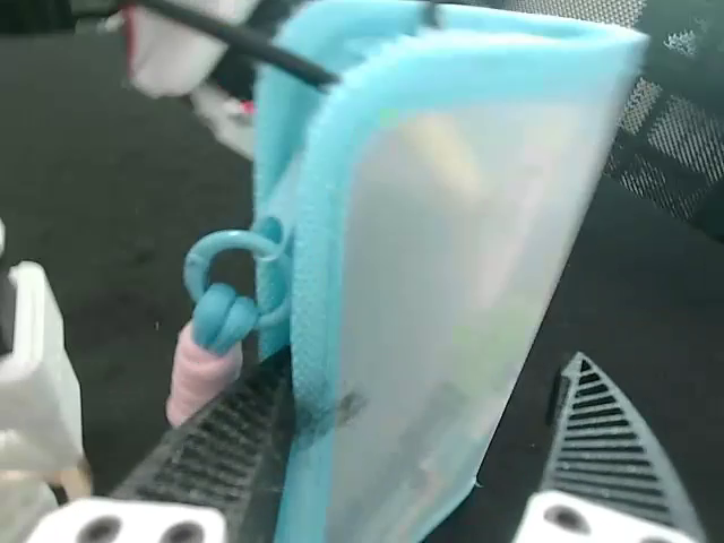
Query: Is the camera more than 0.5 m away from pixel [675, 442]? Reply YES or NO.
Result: NO
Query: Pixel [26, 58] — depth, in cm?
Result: 47.1 cm.
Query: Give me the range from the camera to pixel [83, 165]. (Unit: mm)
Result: Around 381 mm.
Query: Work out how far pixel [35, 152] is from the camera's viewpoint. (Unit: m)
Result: Pixel [35, 152] sits about 0.386 m away.
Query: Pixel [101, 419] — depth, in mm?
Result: 253 mm.
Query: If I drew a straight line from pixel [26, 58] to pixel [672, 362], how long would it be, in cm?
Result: Close to 58.0 cm.
